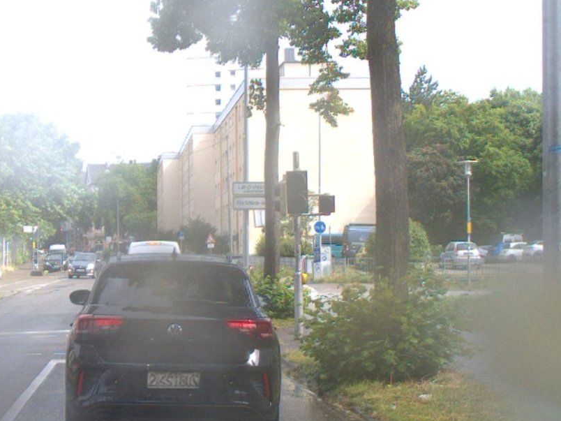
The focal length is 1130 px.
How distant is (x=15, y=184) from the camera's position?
3063 inches

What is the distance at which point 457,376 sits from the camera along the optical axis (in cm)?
1291

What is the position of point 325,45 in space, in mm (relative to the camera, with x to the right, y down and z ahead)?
(1015, -3596, 26309)

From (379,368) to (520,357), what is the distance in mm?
3735

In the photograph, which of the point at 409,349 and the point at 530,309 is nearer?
the point at 409,349

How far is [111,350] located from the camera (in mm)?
8533

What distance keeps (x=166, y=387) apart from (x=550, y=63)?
11.7ft

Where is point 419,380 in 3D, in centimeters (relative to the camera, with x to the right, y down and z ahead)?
(155, 182, 1288)

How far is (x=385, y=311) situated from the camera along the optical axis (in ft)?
43.3

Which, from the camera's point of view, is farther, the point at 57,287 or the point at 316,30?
the point at 316,30

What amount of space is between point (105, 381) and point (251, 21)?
54.3ft

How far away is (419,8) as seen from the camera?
2604 centimetres

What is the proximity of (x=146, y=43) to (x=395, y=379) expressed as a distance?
1583 cm

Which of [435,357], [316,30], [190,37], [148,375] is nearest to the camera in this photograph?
[148,375]

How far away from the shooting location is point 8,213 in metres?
76.8

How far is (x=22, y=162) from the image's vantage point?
7689cm

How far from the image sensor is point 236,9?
25648 mm

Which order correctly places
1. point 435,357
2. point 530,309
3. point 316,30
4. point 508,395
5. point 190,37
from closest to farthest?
point 508,395
point 435,357
point 530,309
point 316,30
point 190,37

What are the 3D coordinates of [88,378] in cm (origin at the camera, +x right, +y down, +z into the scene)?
(-147, 123, 853)

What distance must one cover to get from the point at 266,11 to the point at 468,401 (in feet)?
48.4

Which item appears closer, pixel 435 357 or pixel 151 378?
pixel 151 378

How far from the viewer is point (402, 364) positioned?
12903 millimetres

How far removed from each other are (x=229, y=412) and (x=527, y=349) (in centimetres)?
886
